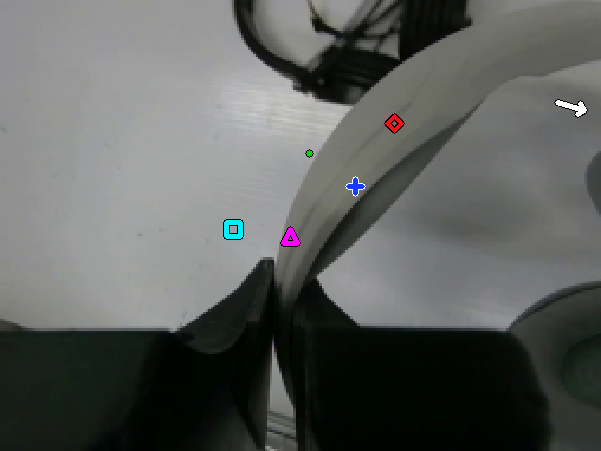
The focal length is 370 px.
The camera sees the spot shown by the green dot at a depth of 309 mm.
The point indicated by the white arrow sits 253 mm from the camera.
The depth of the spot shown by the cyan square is 345 mm.
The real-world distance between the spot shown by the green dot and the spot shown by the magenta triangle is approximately 205 mm.
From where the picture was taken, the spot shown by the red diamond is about 91 mm away.
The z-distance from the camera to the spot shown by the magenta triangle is 115 mm.
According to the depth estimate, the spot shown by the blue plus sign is 100 mm from the camera.
